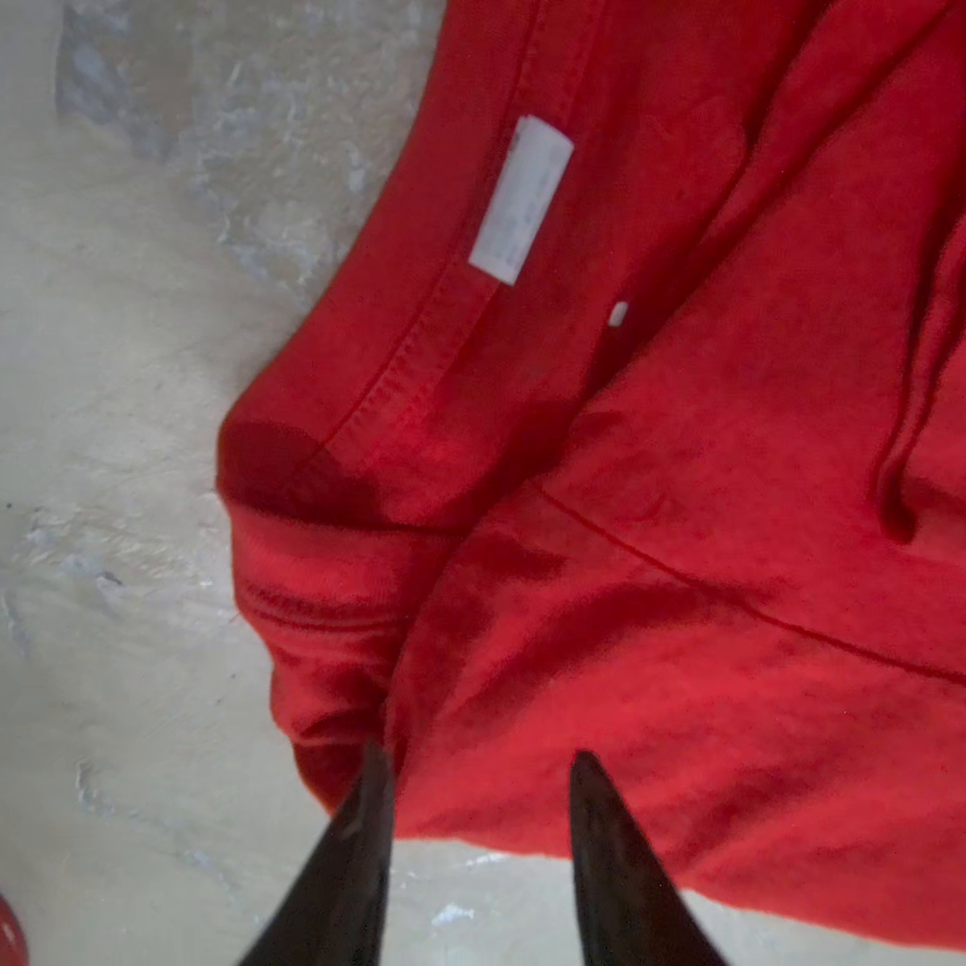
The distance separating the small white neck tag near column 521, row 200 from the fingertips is 10 cm.
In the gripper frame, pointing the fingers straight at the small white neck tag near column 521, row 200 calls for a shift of 1 cm right and 8 cm up.
